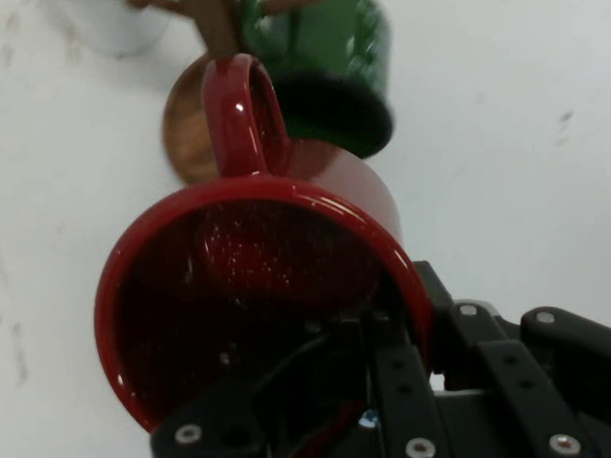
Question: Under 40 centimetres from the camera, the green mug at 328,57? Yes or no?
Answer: Yes.

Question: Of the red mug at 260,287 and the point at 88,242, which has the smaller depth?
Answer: The red mug at 260,287 is nearer the lens.

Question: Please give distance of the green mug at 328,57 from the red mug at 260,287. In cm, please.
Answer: The distance is about 12.2 centimetres.

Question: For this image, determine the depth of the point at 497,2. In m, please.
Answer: Roughly 0.462 metres.

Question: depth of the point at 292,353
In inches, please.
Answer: Maybe 5.5 inches.

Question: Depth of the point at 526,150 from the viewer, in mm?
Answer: Somewhere near 424 millimetres.

